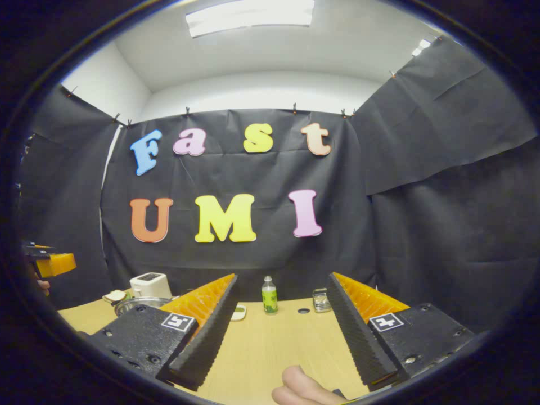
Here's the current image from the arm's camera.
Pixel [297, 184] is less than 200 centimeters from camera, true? Yes.
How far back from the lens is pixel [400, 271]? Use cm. The depth is 64.8 centimeters.
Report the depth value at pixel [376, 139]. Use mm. That's 920 millimeters.
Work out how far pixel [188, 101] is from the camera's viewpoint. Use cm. Somewhere near 123.8 centimeters.
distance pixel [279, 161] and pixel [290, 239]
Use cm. 56.0 centimeters
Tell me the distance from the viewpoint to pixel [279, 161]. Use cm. 113.9 centimeters or so.
